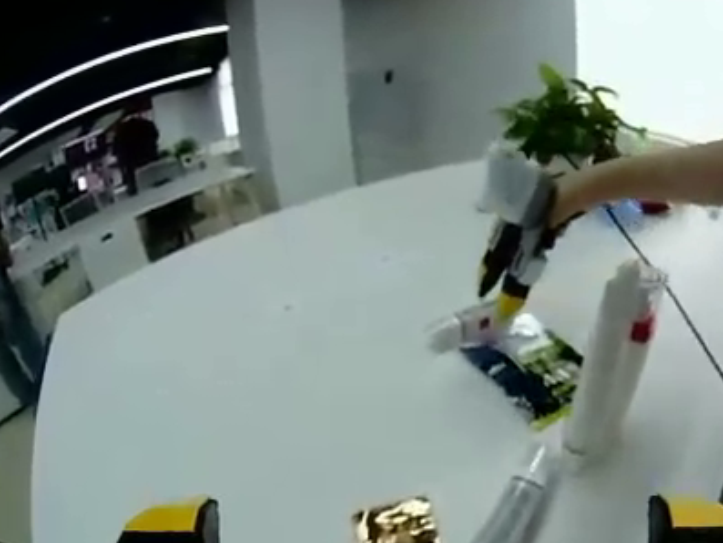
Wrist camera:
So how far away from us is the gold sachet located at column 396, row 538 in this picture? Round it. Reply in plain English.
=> In this image, the depth of the gold sachet located at column 396, row 538 is roughly 24 cm.
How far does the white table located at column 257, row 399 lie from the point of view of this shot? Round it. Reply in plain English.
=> From the viewpoint of this photo, the white table located at column 257, row 399 is 41 cm away.
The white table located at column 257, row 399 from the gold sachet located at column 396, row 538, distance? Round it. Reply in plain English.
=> The straight-line distance between the white table located at column 257, row 399 and the gold sachet located at column 396, row 538 is 23 cm.
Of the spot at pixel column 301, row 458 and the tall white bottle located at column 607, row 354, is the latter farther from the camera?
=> Nope.
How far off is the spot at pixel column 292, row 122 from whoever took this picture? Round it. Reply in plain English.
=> The z-distance from the camera to the spot at pixel column 292, row 122 is 261 cm.
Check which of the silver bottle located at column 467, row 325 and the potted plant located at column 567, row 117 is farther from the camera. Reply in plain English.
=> Between the silver bottle located at column 467, row 325 and the potted plant located at column 567, row 117, the greater distance from the camera belongs to the potted plant.
